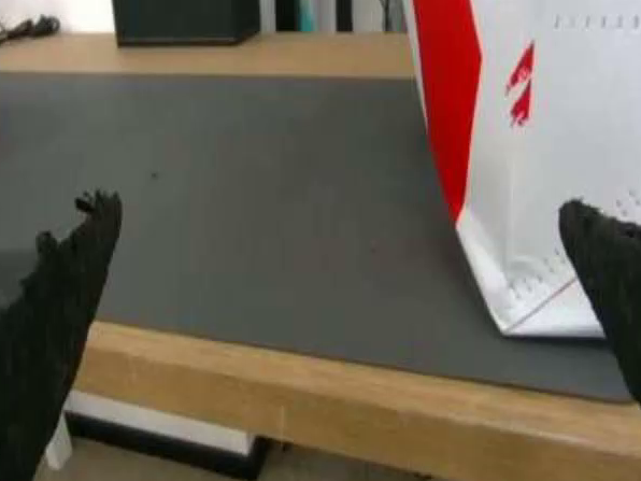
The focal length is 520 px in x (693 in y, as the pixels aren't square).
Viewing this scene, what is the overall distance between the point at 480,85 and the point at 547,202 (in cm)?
4.6

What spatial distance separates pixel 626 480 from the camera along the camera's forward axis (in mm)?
211

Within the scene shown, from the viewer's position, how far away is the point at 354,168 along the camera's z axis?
42.4 centimetres

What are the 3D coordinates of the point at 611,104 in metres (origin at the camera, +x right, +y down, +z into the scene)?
(0.112, -0.039, 0.206)

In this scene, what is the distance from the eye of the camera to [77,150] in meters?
0.451

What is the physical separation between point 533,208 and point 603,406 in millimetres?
66

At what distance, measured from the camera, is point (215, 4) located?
753 mm

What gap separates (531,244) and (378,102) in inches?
13.57

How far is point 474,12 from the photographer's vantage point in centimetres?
21.7

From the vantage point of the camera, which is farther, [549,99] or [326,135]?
[326,135]

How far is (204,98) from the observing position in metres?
0.557

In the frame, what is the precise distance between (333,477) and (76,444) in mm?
655

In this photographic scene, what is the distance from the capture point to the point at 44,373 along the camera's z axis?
0.090m

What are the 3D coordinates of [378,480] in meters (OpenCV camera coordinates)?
(0.131, 0.417, 1.247)

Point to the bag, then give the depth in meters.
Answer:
[637, 40], 0.197 meters

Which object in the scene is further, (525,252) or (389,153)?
(389,153)

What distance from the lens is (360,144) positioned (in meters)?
0.465
